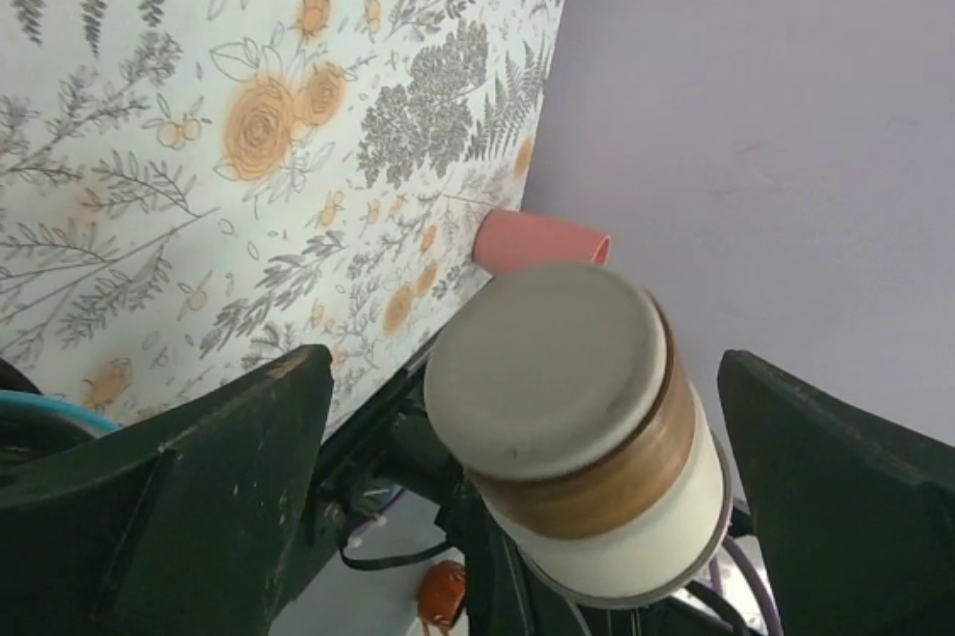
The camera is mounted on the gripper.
### With one ping from a sonar on the camera, would it pick up the echo off the pink plastic cup seen at (514, 241) after the one off the cream-and-tan cup seen at (567, 407)?
[a] no
[b] yes
b

### A shout from the camera bounces off each object. Which of the pink plastic cup seen at (514, 241) or the cream-and-tan cup seen at (567, 407) sends its echo back quicker?
[a] the pink plastic cup
[b] the cream-and-tan cup
b

